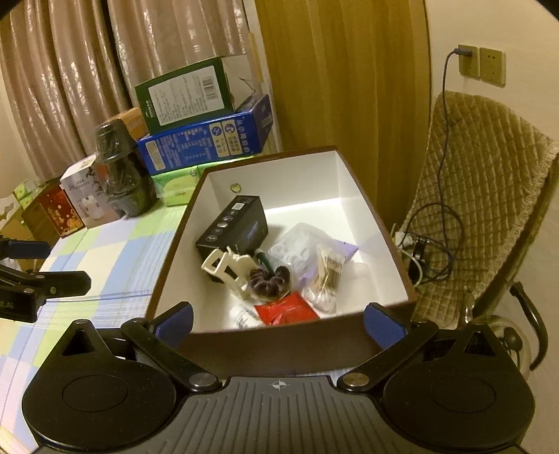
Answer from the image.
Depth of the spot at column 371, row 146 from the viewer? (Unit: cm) 74.1 centimeters.
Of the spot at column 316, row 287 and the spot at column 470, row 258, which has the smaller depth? The spot at column 316, row 287.
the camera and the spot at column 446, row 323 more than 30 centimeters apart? Yep.
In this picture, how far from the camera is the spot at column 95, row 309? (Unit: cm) 39.7 centimeters.
